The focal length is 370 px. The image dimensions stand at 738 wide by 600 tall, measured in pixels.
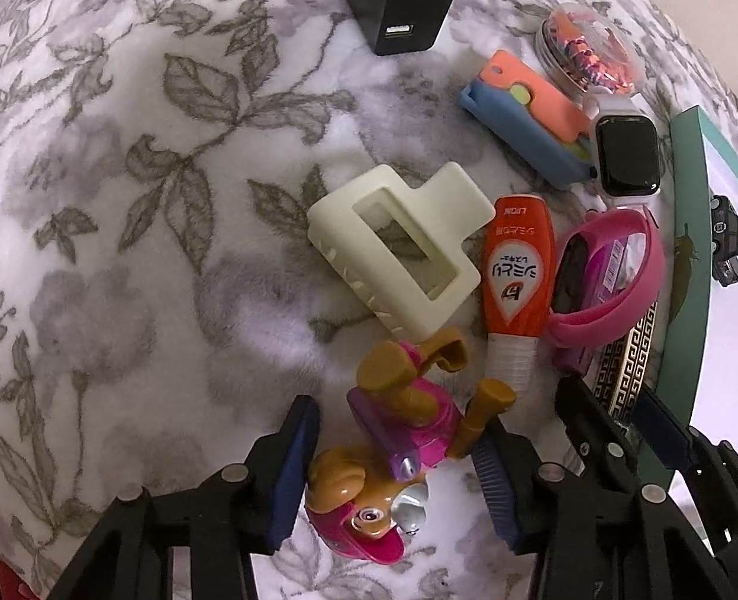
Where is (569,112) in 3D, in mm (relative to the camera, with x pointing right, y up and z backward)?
(91, 88, -134)

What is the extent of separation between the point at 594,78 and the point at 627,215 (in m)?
0.089

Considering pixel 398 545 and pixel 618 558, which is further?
pixel 398 545

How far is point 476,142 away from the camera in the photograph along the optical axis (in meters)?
0.145

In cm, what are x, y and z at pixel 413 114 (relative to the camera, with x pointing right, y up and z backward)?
(1.8, 8.0, -14.1)

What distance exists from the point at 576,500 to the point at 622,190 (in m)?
0.130

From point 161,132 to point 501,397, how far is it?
0.159 metres

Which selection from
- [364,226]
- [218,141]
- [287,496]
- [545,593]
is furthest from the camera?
[218,141]

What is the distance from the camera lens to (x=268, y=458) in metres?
0.084

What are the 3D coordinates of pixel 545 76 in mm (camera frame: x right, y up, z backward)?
(97, 128, -159)

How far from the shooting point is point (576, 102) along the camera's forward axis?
161mm

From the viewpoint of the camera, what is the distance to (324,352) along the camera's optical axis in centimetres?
12.7

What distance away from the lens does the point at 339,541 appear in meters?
0.092

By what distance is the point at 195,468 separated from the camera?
114mm

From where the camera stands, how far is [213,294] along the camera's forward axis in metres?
0.122

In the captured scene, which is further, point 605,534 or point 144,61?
point 144,61

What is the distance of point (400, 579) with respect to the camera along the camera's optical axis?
122mm

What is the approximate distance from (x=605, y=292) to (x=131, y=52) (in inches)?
10.07

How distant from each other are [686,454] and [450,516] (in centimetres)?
10.8

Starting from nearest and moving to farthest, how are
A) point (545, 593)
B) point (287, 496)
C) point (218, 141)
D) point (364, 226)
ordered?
point (545, 593), point (287, 496), point (364, 226), point (218, 141)

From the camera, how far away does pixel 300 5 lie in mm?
138

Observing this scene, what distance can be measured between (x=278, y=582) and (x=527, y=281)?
0.155m

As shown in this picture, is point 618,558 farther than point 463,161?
No
